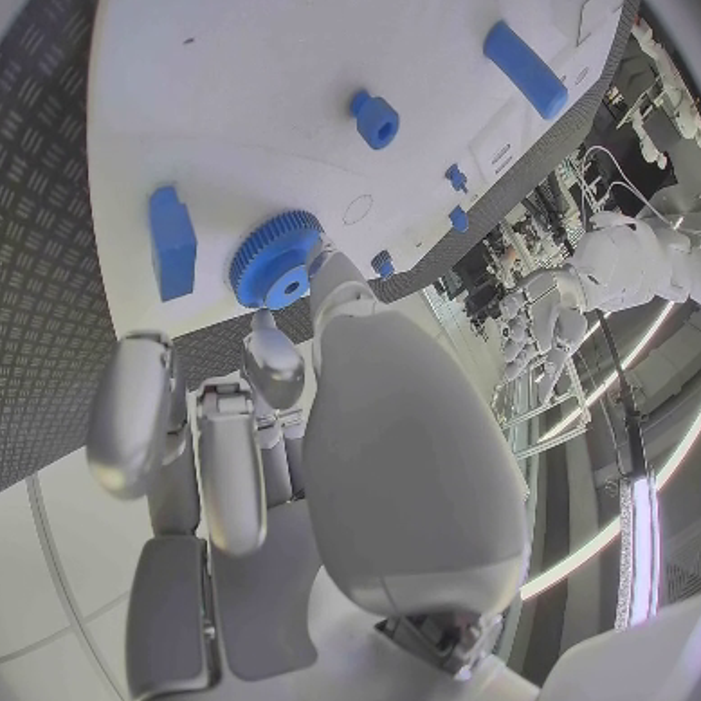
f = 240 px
<question>Which is further off, the spot at pixel (x=408, y=242) or the spot at pixel (x=251, y=119)? Reply in plain English.</question>
<answer>Comparing the spot at pixel (x=408, y=242) with the spot at pixel (x=251, y=119), the object at greater depth is the spot at pixel (x=408, y=242).</answer>
<question>Which is further off, the spot at pixel (x=381, y=83) or the spot at pixel (x=482, y=134)? Reply in plain English.</question>
<answer>Comparing the spot at pixel (x=381, y=83) with the spot at pixel (x=482, y=134), the object at greater depth is the spot at pixel (x=482, y=134).</answer>
<question>Which is further off, the spot at pixel (x=195, y=346) or the spot at pixel (x=501, y=191)? Reply in plain English.</question>
<answer>Comparing the spot at pixel (x=195, y=346) with the spot at pixel (x=501, y=191), the object at greater depth is the spot at pixel (x=501, y=191).</answer>
<question>The spot at pixel (x=285, y=123) is how far from the camera? Reply in plain English.</question>
<answer>The distance from the camera to the spot at pixel (x=285, y=123) is 2.8 in.</answer>
<question>Judging from the image, how far is the spot at pixel (x=195, y=346) from the spot at pixel (x=501, y=191)? Reply in plain English.</question>
<answer>The distance from the spot at pixel (x=195, y=346) to the spot at pixel (x=501, y=191) is 18.8 in.</answer>
